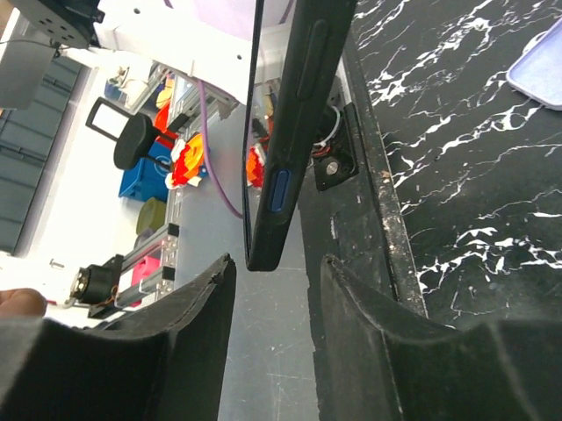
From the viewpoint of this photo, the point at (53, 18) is 0.354 metres away.
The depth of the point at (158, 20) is 0.384 metres.
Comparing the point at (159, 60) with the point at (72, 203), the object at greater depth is the point at (72, 203).
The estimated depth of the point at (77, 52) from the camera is 1.225 metres.
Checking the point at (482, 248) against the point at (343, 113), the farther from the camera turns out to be the point at (343, 113).
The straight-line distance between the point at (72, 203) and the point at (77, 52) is 1.228 metres.
